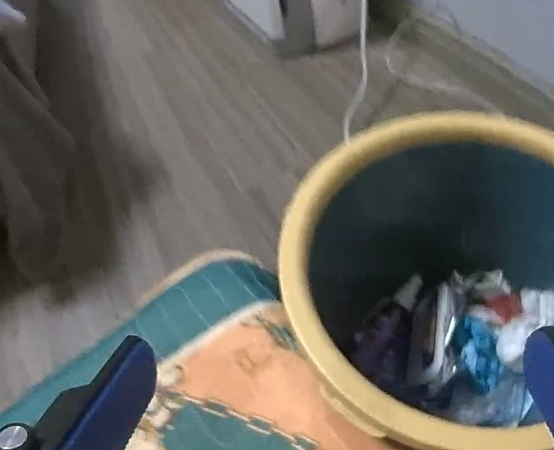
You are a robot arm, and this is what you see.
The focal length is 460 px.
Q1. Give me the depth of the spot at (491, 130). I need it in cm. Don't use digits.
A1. thirty-three centimetres

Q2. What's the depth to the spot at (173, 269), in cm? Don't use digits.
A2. sixty-four centimetres

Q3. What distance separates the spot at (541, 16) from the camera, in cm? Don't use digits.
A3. fifty-eight centimetres

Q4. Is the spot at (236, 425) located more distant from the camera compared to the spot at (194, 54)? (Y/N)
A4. N

